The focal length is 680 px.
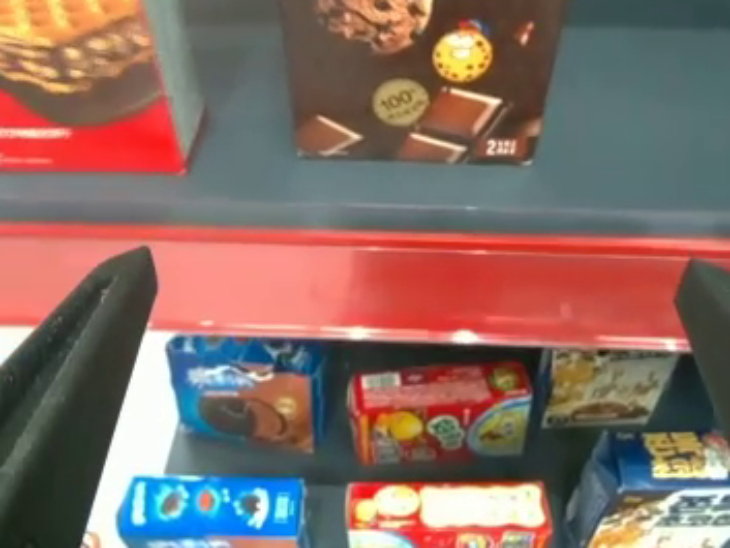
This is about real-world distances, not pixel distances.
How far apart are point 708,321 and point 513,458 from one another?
0.52 m

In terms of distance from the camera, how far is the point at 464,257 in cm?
23.4

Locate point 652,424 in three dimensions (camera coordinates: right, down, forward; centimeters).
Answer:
(26.6, 14.0, 61.8)

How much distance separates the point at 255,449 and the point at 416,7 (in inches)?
19.25

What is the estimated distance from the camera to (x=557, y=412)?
611 millimetres

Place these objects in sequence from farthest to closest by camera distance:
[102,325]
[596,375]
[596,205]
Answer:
[596,375] > [596,205] > [102,325]

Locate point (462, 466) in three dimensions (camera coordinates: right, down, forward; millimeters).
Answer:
(88, 174, 604)

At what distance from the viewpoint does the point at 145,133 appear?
24.3cm

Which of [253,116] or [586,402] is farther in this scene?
[586,402]

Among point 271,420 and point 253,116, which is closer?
point 253,116

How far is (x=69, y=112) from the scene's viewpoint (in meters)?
0.24

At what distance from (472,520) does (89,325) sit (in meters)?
0.44

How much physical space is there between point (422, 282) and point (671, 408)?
18.95 inches

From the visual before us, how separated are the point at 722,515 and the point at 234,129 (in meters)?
0.42

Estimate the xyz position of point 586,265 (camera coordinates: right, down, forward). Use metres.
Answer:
(0.076, -0.003, 0.233)

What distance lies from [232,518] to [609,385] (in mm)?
338

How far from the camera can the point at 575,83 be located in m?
0.29

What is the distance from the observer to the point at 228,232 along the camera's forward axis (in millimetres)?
238

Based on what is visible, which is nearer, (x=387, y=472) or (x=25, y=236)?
(x=25, y=236)

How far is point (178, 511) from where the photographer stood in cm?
48.8

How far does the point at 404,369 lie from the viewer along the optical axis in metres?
0.56

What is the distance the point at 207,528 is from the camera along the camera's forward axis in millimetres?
482

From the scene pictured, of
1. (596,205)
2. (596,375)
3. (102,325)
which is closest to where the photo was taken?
(102,325)
